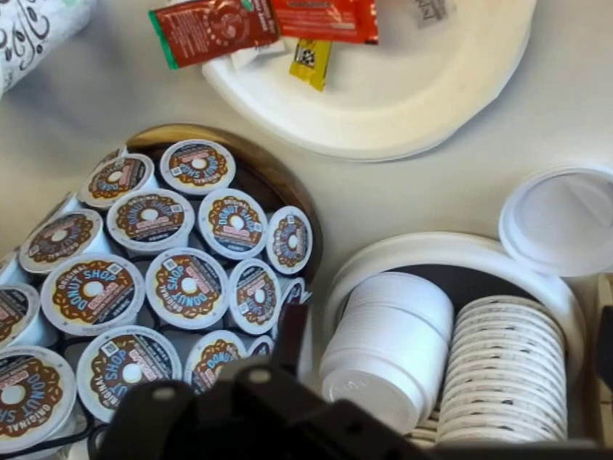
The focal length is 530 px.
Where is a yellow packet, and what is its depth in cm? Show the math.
Pixel: (310, 62)
Edges: (305, 82), (313, 40)
Apparent size = sqrt((313 - 305)^2 + (82 - 40)^2) = 43 px
Physical size ≈ 2.7 cm
Depth = focal length * physical size / apparent size = 530 * 2.7 / 43 = 33.3 cm
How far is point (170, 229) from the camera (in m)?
0.326
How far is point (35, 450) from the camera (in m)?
0.261
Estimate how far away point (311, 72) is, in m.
0.351
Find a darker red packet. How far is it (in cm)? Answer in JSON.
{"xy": [213, 33], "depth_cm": 33.8}
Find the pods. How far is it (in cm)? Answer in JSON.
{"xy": [95, 290], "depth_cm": 29.2}
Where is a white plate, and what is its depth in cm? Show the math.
Pixel: (385, 127)
Edges: (260, 127), (531, 28)
Apparent size = sqrt((531 - 260)^2 + (127 - 28)^2) = 289 px
Physical size ≈ 18.4 cm
Depth = focal length * physical size / apparent size = 530 * 18.4 / 289 = 33.7 cm
